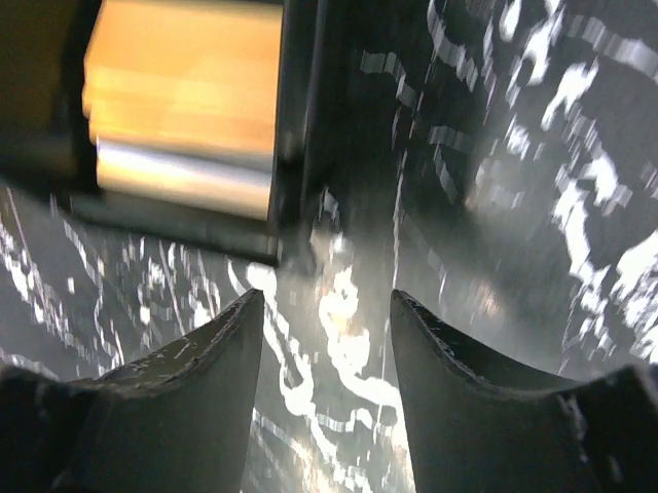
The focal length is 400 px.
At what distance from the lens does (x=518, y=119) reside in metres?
0.16

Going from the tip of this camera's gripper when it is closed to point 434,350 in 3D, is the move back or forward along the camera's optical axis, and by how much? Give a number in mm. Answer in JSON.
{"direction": "back", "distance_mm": 59}

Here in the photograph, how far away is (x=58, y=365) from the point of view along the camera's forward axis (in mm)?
262

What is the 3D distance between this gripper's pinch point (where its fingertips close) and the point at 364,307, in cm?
5.7

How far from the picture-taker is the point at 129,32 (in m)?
0.16

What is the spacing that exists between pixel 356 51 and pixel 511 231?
0.332 ft

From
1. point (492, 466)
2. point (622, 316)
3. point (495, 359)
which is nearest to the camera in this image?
point (492, 466)

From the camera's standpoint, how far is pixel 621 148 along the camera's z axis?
15.7 centimetres

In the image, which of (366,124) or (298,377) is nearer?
(366,124)

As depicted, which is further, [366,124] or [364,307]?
[364,307]

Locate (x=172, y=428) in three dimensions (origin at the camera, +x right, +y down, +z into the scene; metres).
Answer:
(-0.026, 0.029, 0.064)

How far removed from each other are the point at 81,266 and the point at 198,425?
0.20 meters

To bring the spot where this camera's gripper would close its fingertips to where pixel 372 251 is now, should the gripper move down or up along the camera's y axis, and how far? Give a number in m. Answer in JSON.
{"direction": "up", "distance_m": 0.019}

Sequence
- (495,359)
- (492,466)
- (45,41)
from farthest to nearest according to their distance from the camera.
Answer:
(45,41)
(495,359)
(492,466)

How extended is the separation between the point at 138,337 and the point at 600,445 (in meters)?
0.25

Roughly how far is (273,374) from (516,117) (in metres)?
0.18

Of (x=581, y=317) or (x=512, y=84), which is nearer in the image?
(x=512, y=84)

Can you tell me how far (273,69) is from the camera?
0.479 ft

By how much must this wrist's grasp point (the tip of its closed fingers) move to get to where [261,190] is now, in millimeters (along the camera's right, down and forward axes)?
(-26, -43, 8)

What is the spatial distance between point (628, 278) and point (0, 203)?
0.32 metres

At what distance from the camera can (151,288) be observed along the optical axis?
22.5 cm

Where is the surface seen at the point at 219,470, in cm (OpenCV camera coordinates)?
(-2.6, 5.0, 9.0)

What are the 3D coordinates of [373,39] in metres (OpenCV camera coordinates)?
(0.016, -0.085, 0.161)

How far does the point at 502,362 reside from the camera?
0.273ft

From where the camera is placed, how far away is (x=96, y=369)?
0.26 m

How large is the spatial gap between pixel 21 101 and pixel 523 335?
9.08 inches

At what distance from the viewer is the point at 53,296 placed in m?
0.24
